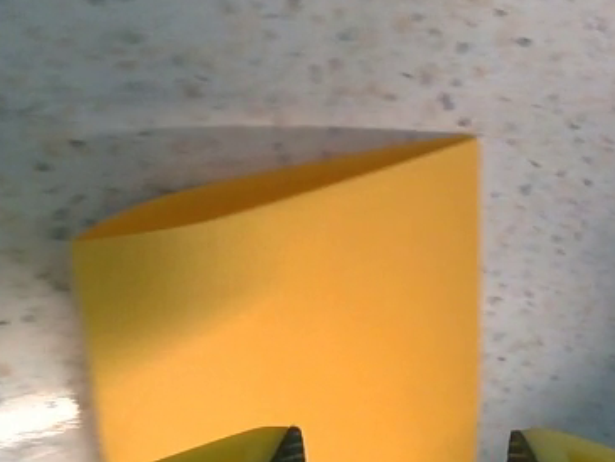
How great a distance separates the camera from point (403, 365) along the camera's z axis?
0.164 m

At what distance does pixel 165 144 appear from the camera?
0.118m

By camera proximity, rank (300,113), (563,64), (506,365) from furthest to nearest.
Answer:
(506,365) > (563,64) > (300,113)

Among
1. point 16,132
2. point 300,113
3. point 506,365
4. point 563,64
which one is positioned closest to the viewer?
point 16,132

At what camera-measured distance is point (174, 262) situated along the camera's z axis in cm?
12.5

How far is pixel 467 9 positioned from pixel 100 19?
79 mm

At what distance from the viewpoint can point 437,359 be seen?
171mm

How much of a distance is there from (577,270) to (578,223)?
0.64 inches

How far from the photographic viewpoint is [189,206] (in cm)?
12.3

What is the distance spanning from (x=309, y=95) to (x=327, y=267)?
0.038 meters

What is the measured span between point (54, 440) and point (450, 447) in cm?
10.9

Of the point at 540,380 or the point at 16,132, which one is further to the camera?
the point at 540,380

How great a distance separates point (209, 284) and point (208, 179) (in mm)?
21

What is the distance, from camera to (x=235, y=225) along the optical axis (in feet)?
0.423

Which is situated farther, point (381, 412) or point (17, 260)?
point (381, 412)

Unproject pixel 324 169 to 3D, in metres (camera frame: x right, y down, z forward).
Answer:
(0.004, -0.013, 0.136)

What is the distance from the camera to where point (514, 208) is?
0.171 m

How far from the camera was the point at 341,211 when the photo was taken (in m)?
0.140

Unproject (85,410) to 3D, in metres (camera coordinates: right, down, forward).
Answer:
(-0.040, 0.032, 0.125)

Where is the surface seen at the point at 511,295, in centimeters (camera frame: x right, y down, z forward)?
(5.8, 1.8, 18.1)

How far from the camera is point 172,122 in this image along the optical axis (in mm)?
117

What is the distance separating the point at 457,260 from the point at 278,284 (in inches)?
2.00
